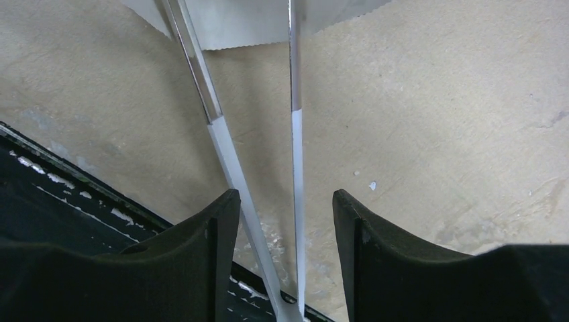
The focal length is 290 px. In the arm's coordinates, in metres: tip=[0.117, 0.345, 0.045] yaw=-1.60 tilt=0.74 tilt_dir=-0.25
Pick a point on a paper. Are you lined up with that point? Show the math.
Paper: at (233, 23)
Going straight down, the gripper lands at: (276, 180)
Gap right in the picture ≈ -0.024 m
Gap up in the picture ≈ 0.089 m
Picture right, in the arm's axes = (cos(yaw), sin(yaw)) = (cos(-1.60), sin(-1.60)) = (-0.029, -1.000)
Picture up, in the arm's axes = (-sin(yaw), cos(yaw)) = (1.000, -0.029)
Move = gap right × picture right + gap up × picture up = -0.024 × (-0.029, -1.000) + 0.089 × (1.000, -0.029) = (0.090, 0.021) m
New position = tip + move = (0.117, 0.345) + (0.090, 0.021) = (0.207, 0.366) m
Length of the move = √(0.090² + 0.021²) = 0.092 m
Lined up (within 0.02 m)? 0.092 ≥ 0.02, so no
